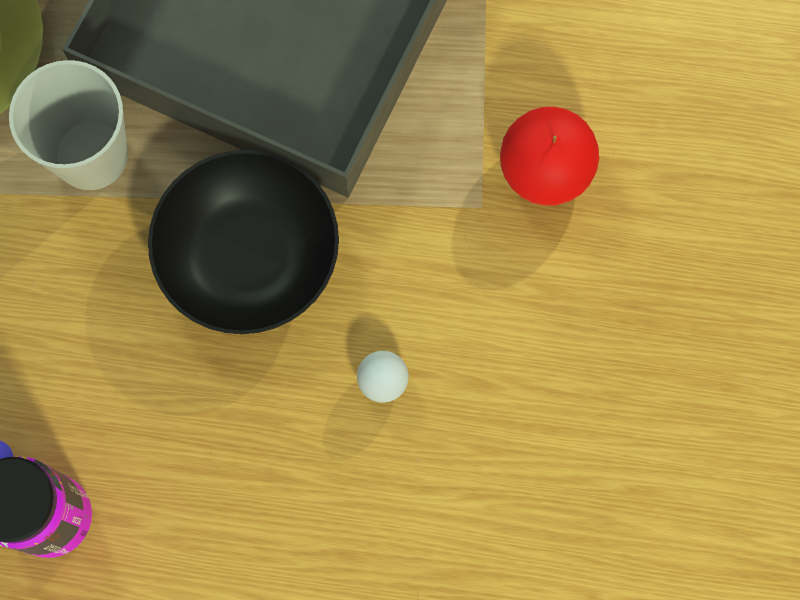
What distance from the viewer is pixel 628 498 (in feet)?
3.931

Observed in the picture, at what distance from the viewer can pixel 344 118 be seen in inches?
49.76

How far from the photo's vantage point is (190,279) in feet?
4.017

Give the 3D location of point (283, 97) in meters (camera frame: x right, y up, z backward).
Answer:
(-0.095, 0.165, -1.268)

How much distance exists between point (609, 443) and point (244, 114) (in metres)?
0.393

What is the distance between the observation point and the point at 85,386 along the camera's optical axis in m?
1.218

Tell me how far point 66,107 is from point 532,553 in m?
0.504

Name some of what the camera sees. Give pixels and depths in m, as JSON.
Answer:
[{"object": "jar", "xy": [41, 508], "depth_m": 1.066}, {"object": "cup", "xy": [71, 123], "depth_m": 1.256}]

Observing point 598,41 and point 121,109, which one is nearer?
point 121,109

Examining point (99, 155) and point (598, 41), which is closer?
point (99, 155)

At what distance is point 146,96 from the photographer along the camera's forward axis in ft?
4.068

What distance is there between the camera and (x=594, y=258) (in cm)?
124.1

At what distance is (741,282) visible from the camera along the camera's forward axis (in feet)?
4.058

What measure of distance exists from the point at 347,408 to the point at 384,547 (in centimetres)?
11.1

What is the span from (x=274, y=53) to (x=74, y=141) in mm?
177

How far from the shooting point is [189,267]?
1.229m

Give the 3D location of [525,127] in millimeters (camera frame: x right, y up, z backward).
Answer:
(96, 132, -1198)
